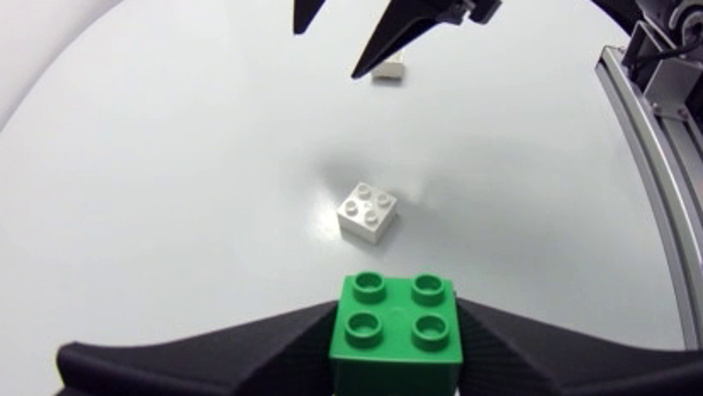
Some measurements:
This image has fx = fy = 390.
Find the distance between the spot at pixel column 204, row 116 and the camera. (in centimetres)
Depth: 36.5 centimetres.
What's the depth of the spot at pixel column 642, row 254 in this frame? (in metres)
0.242 metres from the camera.
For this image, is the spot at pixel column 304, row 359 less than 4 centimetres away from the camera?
no
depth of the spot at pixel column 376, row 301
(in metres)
0.102 metres or so.
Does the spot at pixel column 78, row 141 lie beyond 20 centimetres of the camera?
yes
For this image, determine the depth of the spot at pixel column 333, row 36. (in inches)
16.9 inches, roughly.
